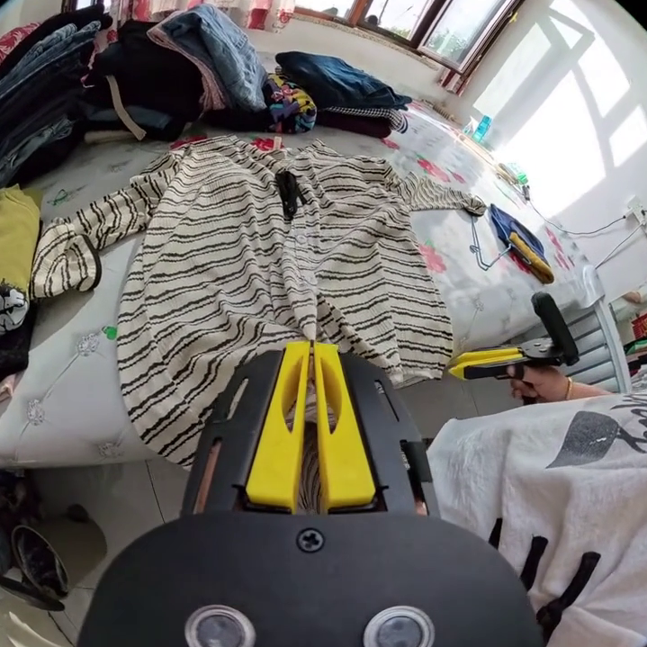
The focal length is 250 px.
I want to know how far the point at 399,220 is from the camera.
I'd say 50.3 centimeters.
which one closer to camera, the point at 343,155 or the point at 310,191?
Looks like the point at 310,191.
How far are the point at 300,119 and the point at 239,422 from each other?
It comes to 77.5 centimeters.
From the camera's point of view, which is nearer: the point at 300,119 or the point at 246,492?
the point at 246,492
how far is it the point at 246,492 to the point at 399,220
My estimate is 55.0 centimeters.
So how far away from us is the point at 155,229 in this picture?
Around 33.7 centimeters.
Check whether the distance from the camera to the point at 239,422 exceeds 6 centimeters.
yes
